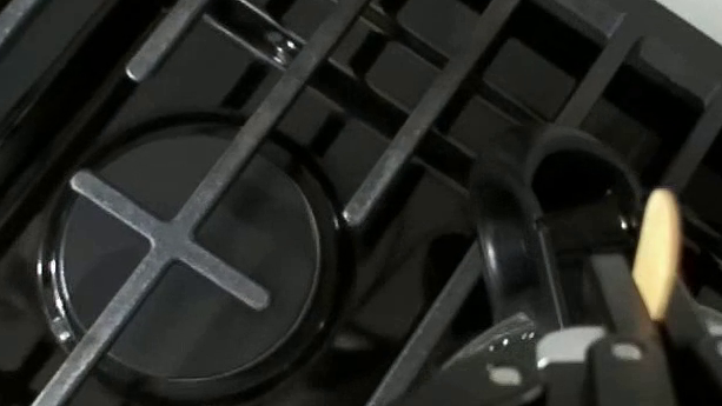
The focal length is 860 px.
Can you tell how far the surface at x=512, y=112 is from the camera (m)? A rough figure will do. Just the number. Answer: 0.39
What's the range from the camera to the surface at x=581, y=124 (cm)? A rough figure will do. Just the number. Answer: 35
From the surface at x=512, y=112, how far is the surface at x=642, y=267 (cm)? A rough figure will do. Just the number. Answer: 24
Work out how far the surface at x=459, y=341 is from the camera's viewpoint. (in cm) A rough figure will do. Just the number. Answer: 34
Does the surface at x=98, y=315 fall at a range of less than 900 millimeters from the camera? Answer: Yes
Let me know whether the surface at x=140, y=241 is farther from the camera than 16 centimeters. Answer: Yes
